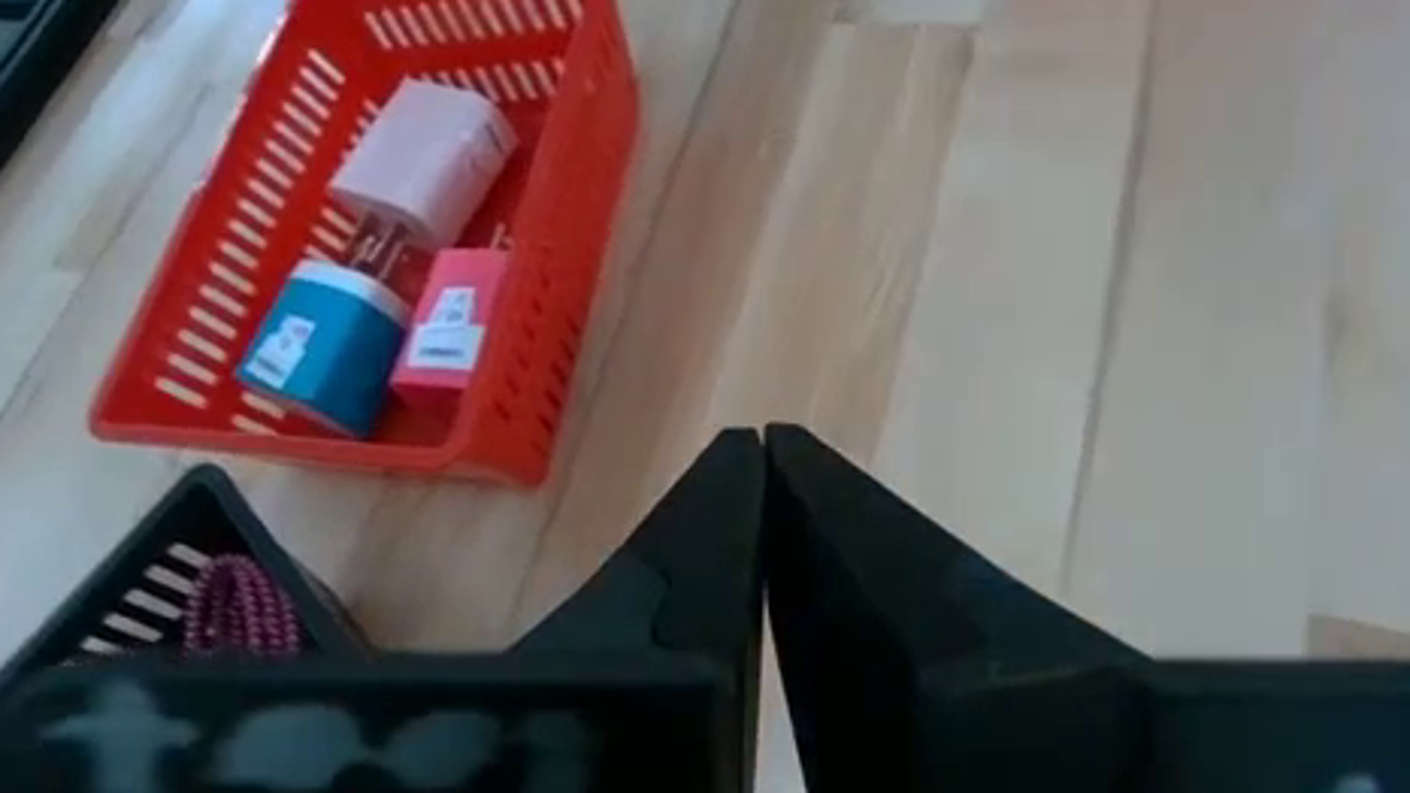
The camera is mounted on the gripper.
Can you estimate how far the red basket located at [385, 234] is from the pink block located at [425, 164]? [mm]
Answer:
Best guess: 24 millimetres.
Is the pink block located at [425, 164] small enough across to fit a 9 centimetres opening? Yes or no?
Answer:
yes
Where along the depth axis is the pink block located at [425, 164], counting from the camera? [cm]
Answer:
Maybe 28.8 centimetres.
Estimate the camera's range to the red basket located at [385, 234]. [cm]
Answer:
I'd say 28.9 centimetres.
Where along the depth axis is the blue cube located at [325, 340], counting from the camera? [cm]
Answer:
It's about 26.1 centimetres away.
